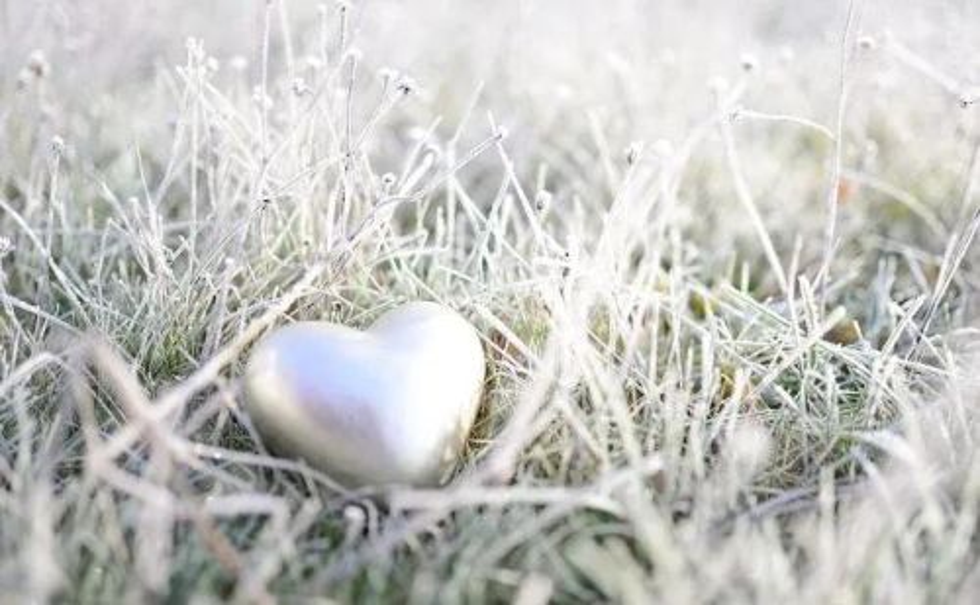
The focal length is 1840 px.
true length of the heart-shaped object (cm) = 7
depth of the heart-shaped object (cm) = 56
